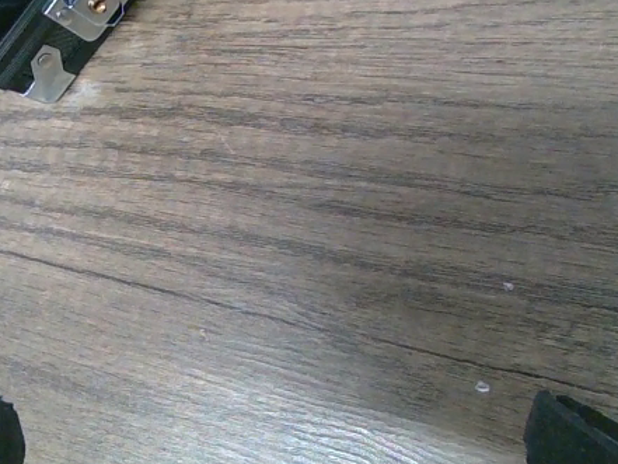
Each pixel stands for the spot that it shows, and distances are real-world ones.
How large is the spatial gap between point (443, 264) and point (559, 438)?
73 millimetres

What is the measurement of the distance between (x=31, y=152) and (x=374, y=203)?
0.135 metres

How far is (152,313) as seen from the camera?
18.0cm

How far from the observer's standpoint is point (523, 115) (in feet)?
0.499

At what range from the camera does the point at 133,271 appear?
0.183 metres

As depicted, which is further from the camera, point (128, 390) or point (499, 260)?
point (128, 390)

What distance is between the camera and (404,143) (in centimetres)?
16.1

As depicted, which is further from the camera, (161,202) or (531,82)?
(161,202)

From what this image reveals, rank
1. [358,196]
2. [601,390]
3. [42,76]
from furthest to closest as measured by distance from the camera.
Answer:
[42,76] → [358,196] → [601,390]

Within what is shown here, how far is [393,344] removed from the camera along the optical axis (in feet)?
0.511

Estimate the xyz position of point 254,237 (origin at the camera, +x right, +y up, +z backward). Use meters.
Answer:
(-0.017, -0.002, -0.171)

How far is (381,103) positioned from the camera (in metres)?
0.164

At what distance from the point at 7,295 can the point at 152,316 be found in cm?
6.6

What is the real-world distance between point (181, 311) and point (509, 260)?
10.0 cm

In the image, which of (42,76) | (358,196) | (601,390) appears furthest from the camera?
(42,76)

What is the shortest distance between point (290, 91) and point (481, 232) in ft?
0.235

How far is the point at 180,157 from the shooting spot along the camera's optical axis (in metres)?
0.183

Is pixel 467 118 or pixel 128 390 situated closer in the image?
pixel 467 118

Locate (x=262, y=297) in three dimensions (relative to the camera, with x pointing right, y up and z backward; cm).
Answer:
(-1.4, -2.0, -16.9)

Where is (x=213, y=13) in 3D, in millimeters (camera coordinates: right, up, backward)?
(-33, 75, -185)

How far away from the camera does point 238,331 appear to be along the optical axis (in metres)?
0.170

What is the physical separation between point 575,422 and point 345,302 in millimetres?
85

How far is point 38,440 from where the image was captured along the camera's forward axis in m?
0.188
